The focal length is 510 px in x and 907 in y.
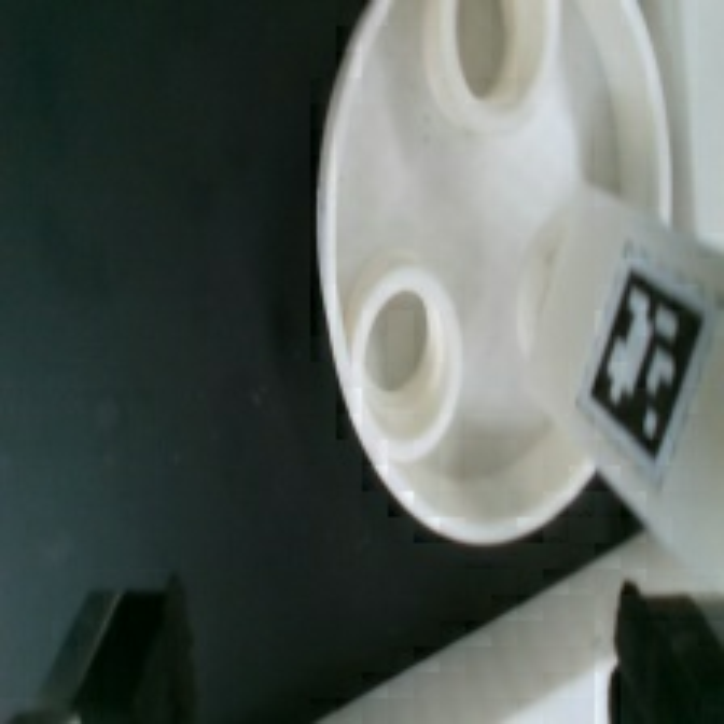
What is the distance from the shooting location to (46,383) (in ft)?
0.52

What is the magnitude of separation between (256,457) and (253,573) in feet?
0.08

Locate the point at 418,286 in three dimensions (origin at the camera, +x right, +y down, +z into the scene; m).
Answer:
(0.015, -0.011, 0.146)

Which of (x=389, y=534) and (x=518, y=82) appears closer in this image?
(x=518, y=82)

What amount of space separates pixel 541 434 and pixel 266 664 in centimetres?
10.6

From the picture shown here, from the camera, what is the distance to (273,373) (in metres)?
0.17

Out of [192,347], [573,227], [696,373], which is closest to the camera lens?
[696,373]

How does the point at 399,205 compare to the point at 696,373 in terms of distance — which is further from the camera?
the point at 399,205

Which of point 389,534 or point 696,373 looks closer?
point 696,373

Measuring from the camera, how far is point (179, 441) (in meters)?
0.17

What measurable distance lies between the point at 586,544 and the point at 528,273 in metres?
0.07

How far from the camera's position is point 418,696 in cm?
18.2

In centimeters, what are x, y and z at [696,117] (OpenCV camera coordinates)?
(9.4, -3.8, 14.6)

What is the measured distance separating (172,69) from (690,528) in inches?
5.81

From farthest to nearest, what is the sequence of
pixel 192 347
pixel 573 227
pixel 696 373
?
pixel 192 347 → pixel 573 227 → pixel 696 373

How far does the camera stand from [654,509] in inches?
4.35

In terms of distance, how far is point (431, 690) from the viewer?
7.17 inches

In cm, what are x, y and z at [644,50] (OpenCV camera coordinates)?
(7.8, -4.9, 14.5)

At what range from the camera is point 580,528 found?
19.4 centimetres

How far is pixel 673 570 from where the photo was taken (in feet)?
0.59

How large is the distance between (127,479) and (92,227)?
4.6cm

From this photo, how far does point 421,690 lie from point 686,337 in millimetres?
112

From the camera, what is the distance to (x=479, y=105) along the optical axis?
142 millimetres
